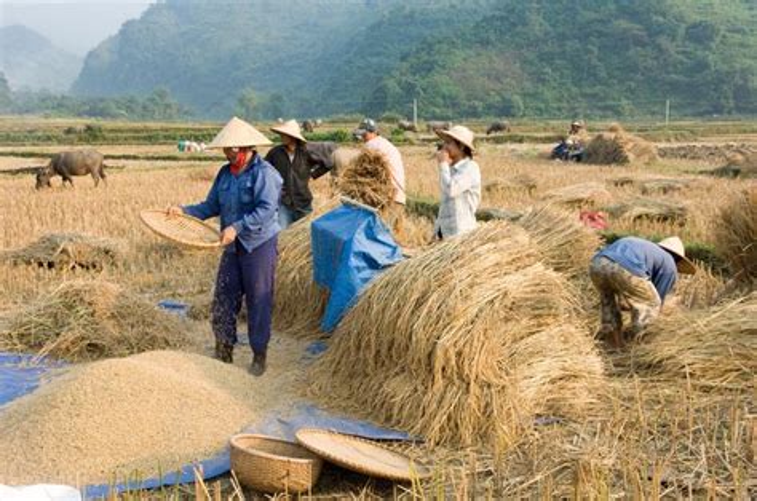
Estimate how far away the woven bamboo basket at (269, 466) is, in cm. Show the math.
Endpoints: (229, 451), (320, 471)
Real size: about 37.5 cm
Size in the image = sqrt((320 - 229)^2 + (471 - 451)^2) = 93 px
Focal length: about 830 px
Depth = focal length * real size / size in the image = 830 * 37.5 / 93 = 334.7 cm
